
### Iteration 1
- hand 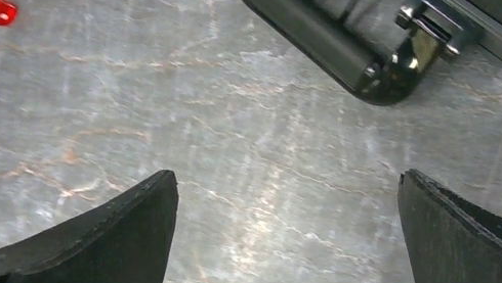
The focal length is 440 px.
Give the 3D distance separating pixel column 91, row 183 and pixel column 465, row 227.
roughly 28.0 cm
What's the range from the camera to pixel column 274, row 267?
roughly 26.4 cm
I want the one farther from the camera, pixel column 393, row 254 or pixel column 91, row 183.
pixel column 91, row 183
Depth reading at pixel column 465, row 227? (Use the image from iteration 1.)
roughly 9.0 cm
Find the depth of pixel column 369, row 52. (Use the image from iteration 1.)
roughly 22.3 cm

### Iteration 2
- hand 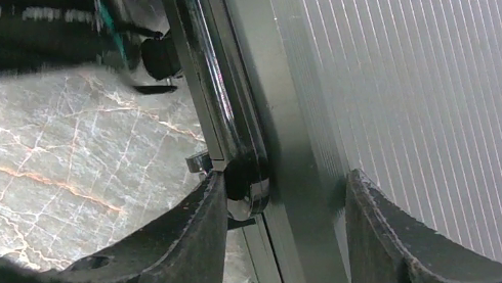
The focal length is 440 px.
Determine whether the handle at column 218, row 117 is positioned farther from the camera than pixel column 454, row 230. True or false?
false
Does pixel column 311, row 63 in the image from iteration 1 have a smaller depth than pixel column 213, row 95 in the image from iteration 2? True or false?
false
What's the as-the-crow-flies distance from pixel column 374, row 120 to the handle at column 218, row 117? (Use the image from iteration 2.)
roughly 5.5 cm
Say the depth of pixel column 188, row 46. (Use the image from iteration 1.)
roughly 29.6 cm
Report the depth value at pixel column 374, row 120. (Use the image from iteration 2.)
roughly 15.4 cm
